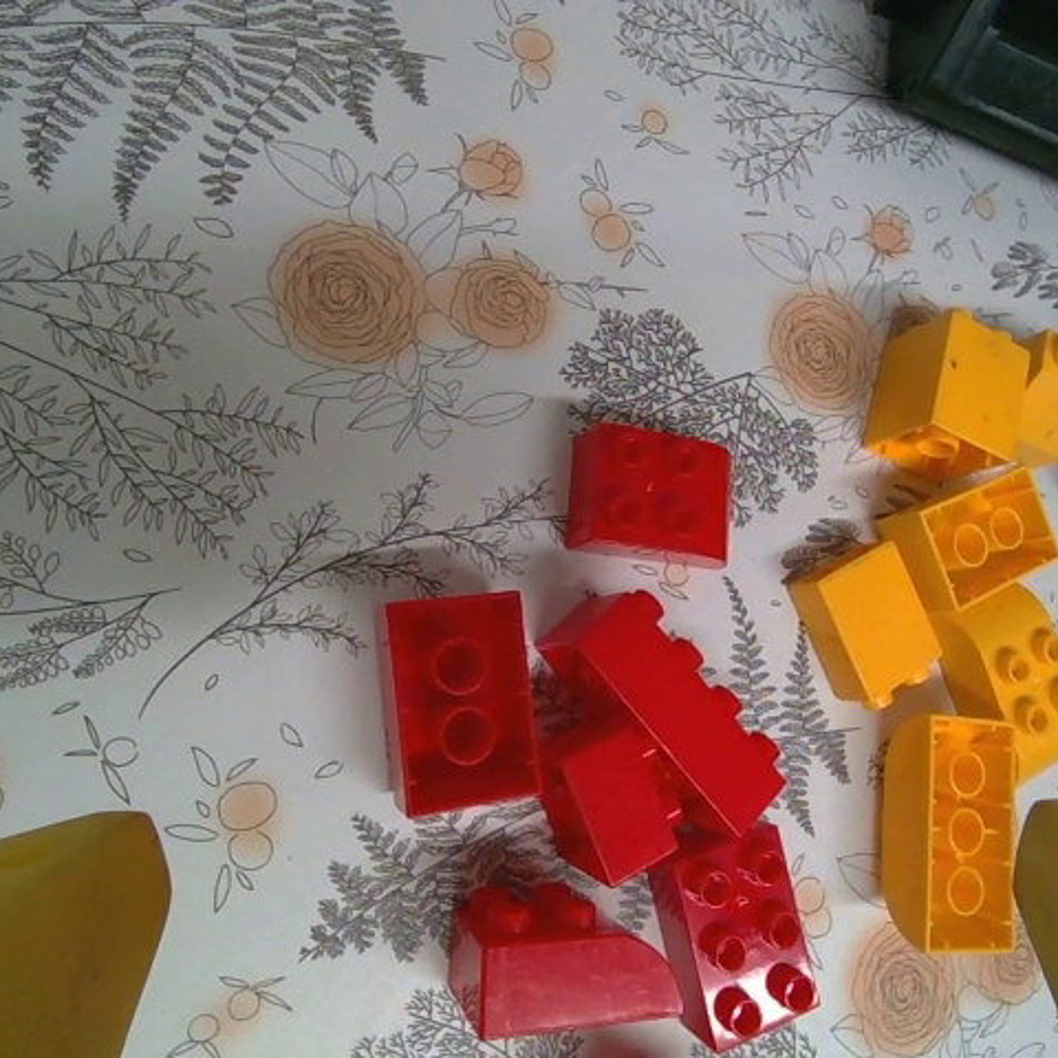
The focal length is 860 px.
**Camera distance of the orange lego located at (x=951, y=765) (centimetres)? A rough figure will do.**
That's 24 cm.

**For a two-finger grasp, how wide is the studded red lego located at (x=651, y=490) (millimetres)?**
44 mm, roughly.

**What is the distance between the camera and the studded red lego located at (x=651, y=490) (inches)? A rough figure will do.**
I'd say 9 in.

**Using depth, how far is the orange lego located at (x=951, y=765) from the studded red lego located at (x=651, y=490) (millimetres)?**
About 119 mm, straight-line.

